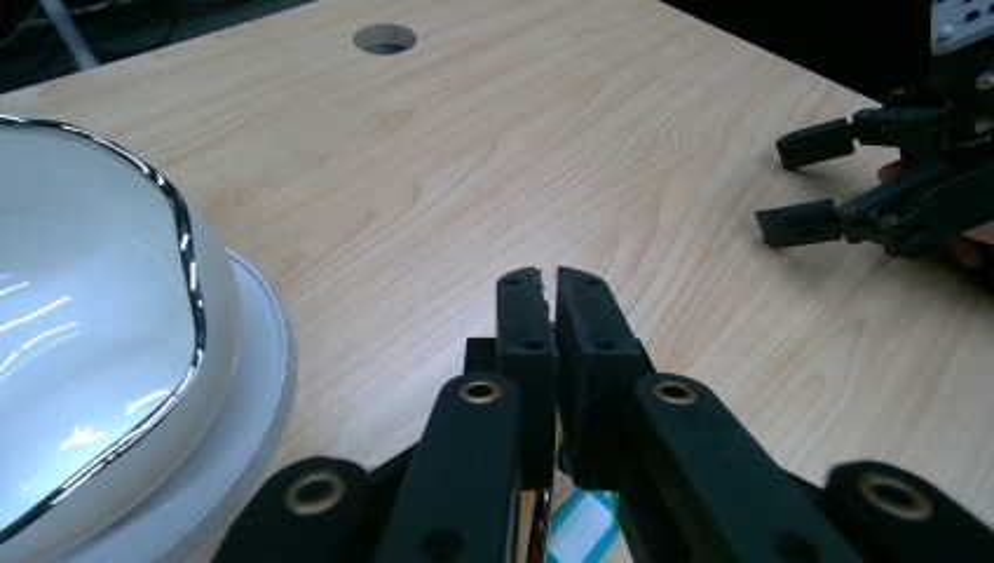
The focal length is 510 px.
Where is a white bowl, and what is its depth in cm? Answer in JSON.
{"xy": [118, 289], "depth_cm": 19.2}
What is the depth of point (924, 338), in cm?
26.6
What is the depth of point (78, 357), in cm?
18.3
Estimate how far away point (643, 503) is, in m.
0.073
